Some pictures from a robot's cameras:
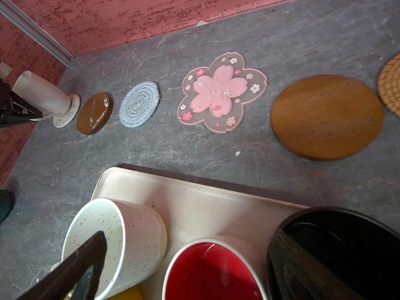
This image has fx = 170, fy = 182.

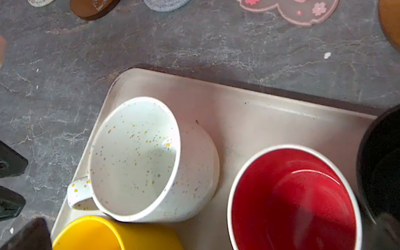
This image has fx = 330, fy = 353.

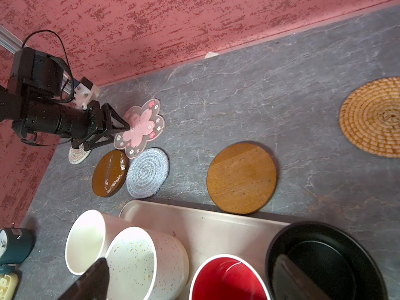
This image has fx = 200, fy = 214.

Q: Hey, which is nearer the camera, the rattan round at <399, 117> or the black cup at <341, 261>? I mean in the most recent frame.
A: the black cup
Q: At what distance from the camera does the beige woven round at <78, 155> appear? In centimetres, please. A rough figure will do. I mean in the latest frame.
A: about 57 centimeters
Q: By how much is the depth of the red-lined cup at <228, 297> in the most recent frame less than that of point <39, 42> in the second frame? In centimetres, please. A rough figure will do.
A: 27 centimeters
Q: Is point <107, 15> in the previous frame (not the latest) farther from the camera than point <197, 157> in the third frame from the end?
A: yep
